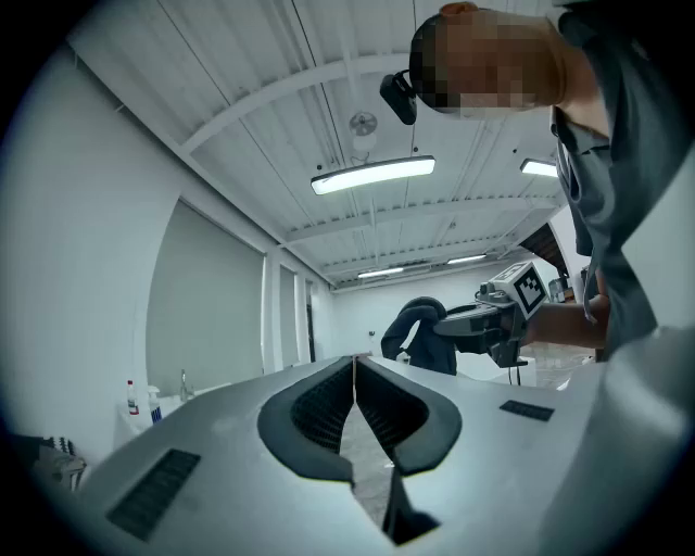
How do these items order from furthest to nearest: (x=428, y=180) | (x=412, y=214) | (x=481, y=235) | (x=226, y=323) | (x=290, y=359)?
1. (x=481, y=235)
2. (x=290, y=359)
3. (x=412, y=214)
4. (x=428, y=180)
5. (x=226, y=323)

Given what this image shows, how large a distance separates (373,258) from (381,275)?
51.7cm

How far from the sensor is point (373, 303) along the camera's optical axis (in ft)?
13.420

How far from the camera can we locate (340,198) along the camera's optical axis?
2.046 m

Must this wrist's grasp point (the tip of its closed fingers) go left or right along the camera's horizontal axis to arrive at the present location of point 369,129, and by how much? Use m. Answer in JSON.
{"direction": "right", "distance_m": 0.149}

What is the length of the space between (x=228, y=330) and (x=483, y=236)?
5160 millimetres

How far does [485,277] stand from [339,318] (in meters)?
4.100

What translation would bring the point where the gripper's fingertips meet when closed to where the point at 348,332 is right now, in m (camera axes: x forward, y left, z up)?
(3.910, 0.040, -1.344)

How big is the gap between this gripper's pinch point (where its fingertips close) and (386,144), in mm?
1885

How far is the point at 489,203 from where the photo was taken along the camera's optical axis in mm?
2096

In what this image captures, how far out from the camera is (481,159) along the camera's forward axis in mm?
1426

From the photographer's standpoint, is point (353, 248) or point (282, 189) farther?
point (353, 248)

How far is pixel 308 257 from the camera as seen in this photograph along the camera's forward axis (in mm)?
3421

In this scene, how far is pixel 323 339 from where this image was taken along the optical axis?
372.8 cm

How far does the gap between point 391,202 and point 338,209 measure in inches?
30.35

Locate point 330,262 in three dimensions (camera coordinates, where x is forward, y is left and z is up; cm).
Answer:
(387.9, 44.3, 36.6)

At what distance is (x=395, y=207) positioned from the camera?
2325 millimetres

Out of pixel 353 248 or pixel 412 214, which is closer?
pixel 412 214

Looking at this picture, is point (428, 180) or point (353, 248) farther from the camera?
point (353, 248)

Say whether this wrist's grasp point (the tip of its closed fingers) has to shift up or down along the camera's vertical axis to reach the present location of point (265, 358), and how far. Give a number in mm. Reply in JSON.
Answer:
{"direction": "down", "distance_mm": 1092}

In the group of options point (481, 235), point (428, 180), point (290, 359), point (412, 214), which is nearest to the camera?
point (428, 180)

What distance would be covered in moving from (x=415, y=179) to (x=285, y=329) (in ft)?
10.025

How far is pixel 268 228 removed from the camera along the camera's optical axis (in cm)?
213.6

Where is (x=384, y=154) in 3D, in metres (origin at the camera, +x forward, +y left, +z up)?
(1.463, -0.372, 1.285)

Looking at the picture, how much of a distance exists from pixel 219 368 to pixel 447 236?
172.28 inches

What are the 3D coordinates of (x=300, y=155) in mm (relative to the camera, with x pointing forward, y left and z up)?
(1377, 486, 1211)

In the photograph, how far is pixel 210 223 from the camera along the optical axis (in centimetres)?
150.2
